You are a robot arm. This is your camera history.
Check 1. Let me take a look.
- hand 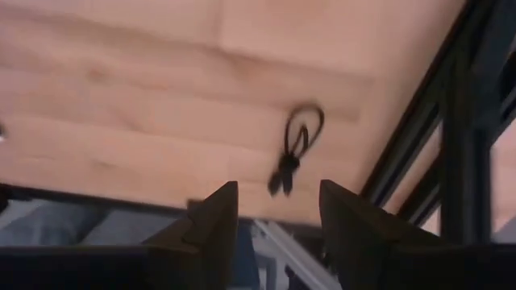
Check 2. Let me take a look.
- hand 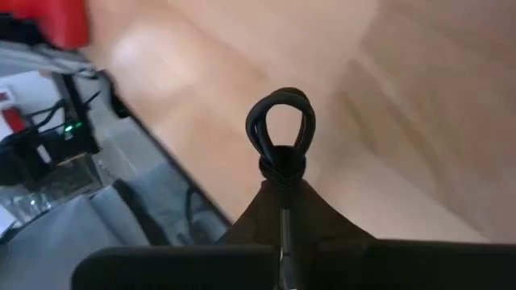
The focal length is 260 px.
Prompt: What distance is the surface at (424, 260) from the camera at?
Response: 3.5cm

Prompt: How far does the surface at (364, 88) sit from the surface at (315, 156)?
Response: 4.2cm

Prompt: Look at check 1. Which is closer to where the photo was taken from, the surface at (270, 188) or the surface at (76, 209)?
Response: the surface at (270, 188)

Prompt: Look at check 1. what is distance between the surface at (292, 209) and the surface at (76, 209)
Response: 27.2cm

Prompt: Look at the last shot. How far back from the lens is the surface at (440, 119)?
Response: 8.0cm

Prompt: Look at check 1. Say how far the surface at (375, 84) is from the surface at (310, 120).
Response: 6.1cm

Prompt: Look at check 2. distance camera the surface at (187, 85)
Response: 18.1cm

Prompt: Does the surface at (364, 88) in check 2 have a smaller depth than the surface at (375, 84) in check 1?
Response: yes

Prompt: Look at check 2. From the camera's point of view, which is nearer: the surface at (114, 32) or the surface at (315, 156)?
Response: the surface at (315, 156)

